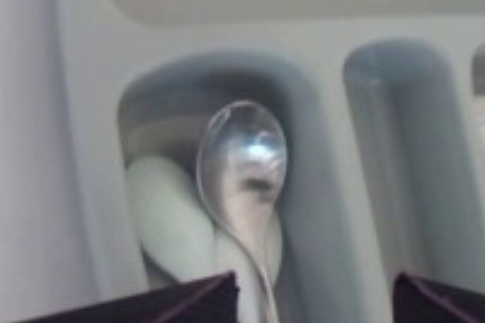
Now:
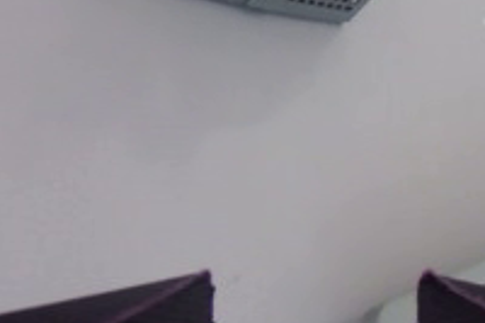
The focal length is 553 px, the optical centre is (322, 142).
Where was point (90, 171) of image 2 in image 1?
out of view
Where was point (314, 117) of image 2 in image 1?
out of view
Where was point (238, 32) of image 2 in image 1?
out of view
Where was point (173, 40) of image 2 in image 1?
out of view
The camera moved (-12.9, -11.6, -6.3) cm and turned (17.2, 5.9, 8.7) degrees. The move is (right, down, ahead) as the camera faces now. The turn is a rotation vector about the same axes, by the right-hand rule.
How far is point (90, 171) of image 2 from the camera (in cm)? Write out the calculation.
Same point in image 1: out of view, so can't triangulate
Estimated depth ≈ 21.0 cm
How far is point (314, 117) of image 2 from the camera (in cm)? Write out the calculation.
Same point in image 1: out of view, so can't triangulate
Estimated depth ≈ 29.9 cm
